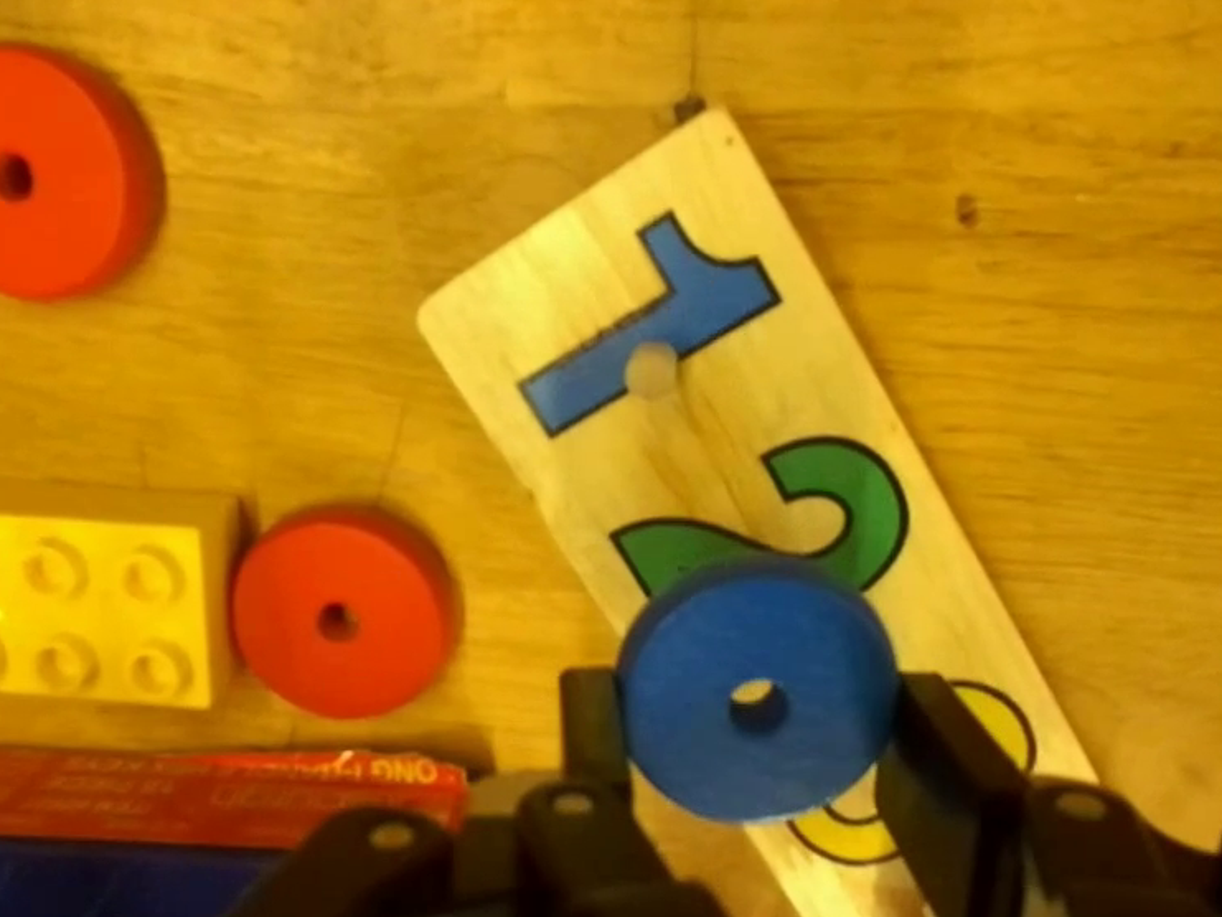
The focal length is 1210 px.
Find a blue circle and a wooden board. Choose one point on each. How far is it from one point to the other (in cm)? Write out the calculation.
Blue circle: pixel (756, 759), depth: about 15.7 cm
Wooden board: pixel (764, 457), depth: about 18.4 cm
Gap across the image: about 4.3 cm
Depth gap = 18.4 - 15.7 = 2.7 cm
Total distance = sqrt(gap across the image^2 + depth gap^2) = sqrt(4.3^2 + 2.7^2) = 5.1 cm
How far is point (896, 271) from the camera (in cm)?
17.8
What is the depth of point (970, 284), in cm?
17.7
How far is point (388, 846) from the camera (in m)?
0.116
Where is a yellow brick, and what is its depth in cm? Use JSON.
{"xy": [38, 602], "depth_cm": 19.2}
